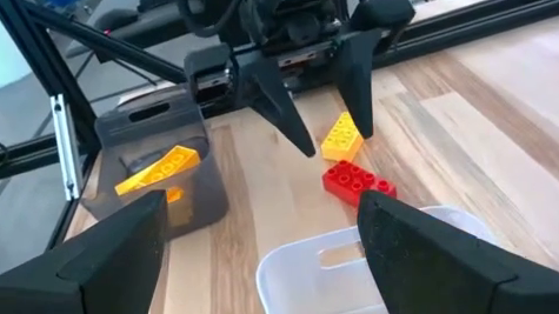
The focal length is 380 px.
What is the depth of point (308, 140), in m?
0.277
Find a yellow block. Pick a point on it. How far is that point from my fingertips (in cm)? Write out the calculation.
Where the fingertips would meet: pixel (264, 206), depth ≈ 10.9 cm
Yellow block: pixel (343, 138), depth ≈ 41.4 cm
Ahead = object depth − fingertip depth = 41.4 − 10.9 = 30.5 cm
Right of the fingertips ≈ 11.6 cm
Down from the fingertips ≈ -2.3 cm
Distance = √(ahead² + right² + down²) = √(30.5² + 11.6² + (-2.3)²) = 32.7 cm
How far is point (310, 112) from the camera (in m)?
0.506
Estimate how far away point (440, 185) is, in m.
0.349
